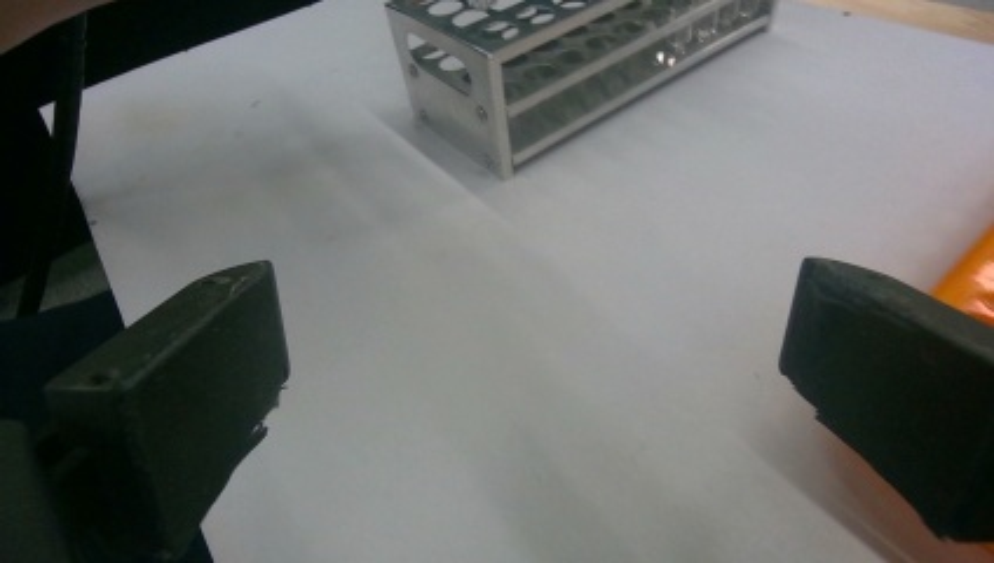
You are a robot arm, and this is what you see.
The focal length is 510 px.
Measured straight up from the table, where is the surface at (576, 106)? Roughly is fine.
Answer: about 2 centimetres
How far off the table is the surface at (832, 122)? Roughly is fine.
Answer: about 0 centimetres
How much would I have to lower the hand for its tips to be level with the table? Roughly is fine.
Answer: about 9 centimetres
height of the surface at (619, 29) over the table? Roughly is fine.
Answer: about 5 centimetres
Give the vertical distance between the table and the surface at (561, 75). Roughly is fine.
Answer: about 4 centimetres
